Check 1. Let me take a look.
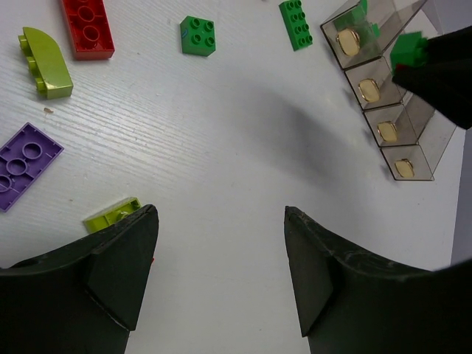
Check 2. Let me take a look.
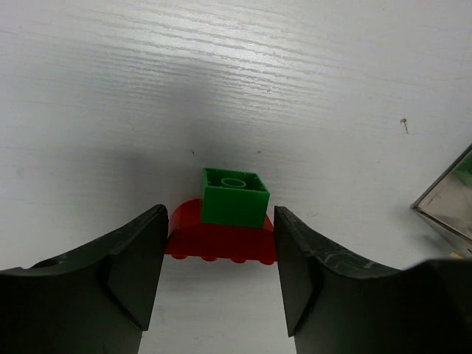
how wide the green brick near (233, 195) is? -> 3.1 centimetres
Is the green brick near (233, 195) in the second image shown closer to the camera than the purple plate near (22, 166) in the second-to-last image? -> Yes
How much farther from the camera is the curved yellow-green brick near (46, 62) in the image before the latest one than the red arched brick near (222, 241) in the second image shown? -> 7.8 centimetres
